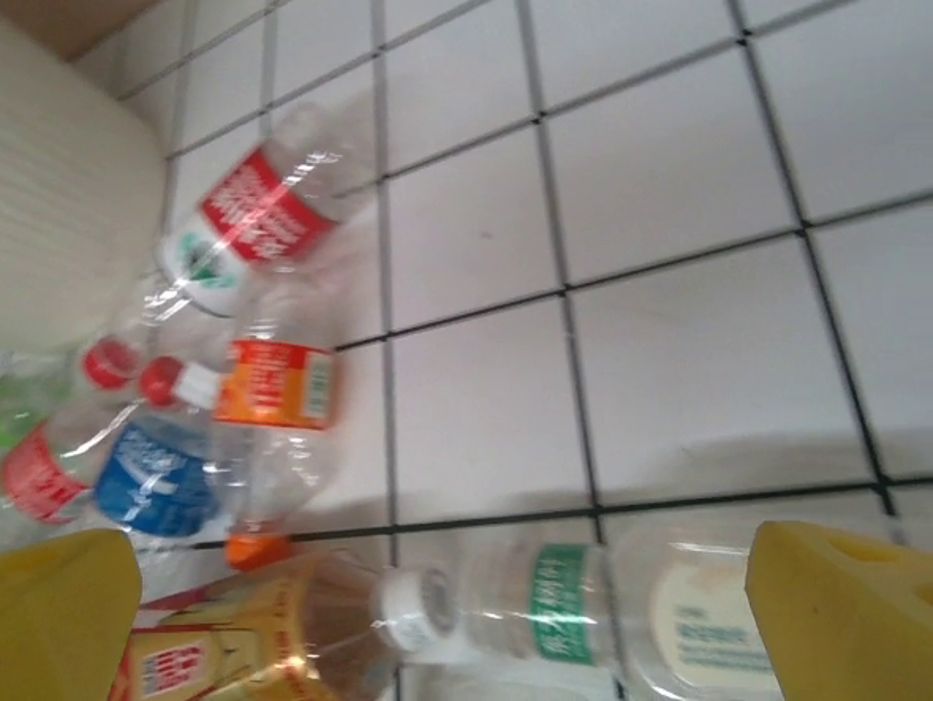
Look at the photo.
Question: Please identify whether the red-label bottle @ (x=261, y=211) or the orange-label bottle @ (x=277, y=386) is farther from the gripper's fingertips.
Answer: the red-label bottle

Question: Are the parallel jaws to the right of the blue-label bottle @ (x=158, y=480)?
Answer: yes

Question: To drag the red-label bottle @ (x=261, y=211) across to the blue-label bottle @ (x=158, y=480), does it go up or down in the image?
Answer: down

